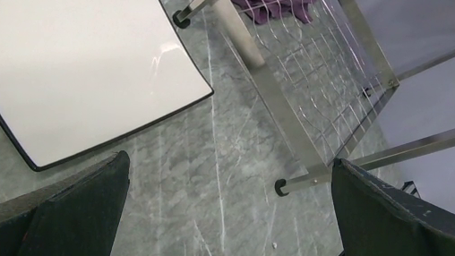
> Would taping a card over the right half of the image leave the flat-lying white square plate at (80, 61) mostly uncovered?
yes
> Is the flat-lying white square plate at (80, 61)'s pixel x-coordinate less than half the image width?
yes
